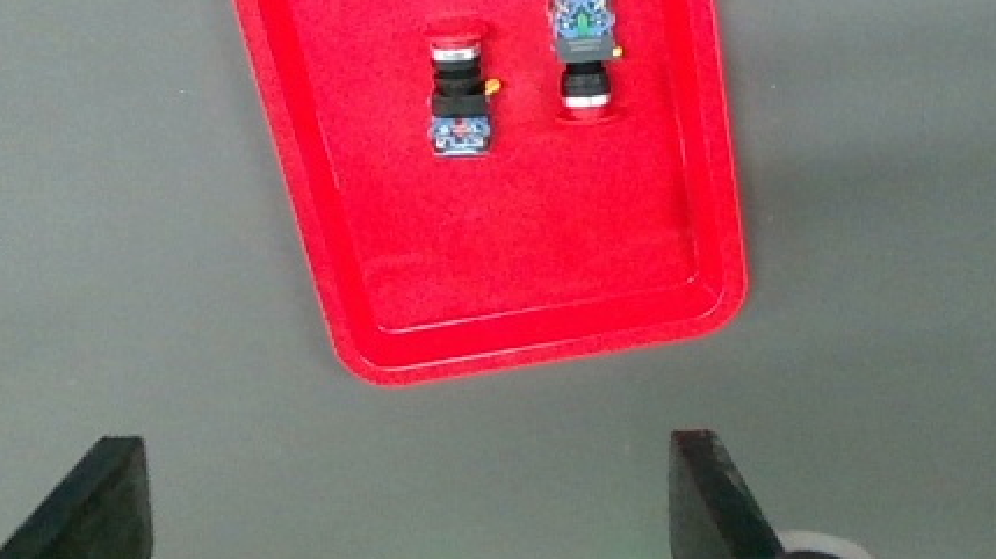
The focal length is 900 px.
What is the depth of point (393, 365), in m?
0.586
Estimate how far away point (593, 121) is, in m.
0.523
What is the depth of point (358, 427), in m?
0.630
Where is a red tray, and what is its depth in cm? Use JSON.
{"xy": [583, 237], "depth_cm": 58.0}
